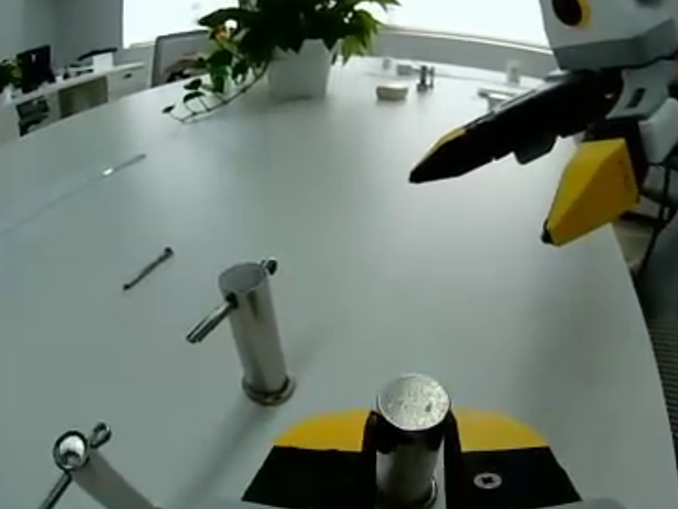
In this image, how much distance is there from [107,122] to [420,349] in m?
0.819

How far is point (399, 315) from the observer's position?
0.740ft

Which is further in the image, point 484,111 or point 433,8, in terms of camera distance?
point 433,8

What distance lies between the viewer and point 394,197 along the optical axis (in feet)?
1.191

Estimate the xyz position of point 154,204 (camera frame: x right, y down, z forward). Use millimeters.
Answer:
(-182, -46, 356)

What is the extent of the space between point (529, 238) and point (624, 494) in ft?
0.734

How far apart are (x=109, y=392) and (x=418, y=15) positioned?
253.5cm

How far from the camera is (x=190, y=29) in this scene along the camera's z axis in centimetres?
299.1

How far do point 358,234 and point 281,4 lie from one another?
0.621 m

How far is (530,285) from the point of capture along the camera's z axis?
0.244m

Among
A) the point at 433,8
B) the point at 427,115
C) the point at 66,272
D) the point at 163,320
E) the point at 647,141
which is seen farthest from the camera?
the point at 433,8

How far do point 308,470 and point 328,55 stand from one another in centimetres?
81.3

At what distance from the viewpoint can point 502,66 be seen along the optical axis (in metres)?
2.019

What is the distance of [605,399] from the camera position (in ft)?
0.520

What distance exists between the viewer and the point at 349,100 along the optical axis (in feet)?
2.586

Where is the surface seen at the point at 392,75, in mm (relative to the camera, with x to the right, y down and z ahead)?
(159, -580, 1189)

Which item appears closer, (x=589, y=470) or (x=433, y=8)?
(x=589, y=470)

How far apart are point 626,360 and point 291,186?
1.062 ft

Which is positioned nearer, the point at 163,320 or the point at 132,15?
the point at 163,320

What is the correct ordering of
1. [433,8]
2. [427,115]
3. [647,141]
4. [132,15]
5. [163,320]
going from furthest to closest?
[132,15]
[433,8]
[427,115]
[163,320]
[647,141]

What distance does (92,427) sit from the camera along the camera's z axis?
6.02 inches

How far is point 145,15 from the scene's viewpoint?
10.360ft

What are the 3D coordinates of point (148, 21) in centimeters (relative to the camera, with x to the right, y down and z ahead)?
(-202.0, -226.2, 316.1)
